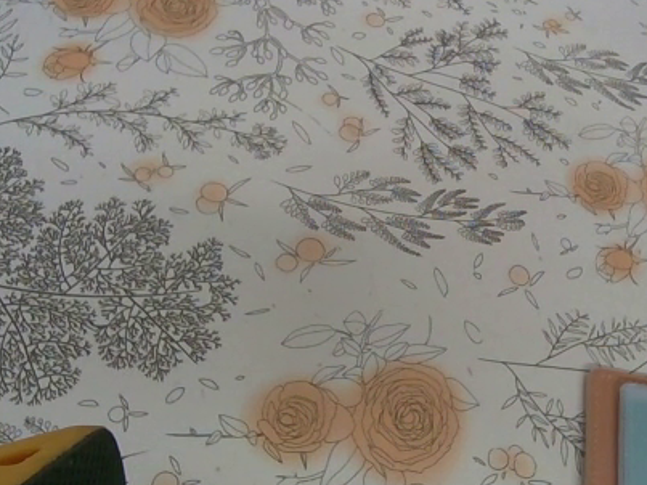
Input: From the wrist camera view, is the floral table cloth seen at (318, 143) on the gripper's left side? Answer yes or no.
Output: Yes
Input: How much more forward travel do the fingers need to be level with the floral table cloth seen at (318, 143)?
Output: 8.0 inches
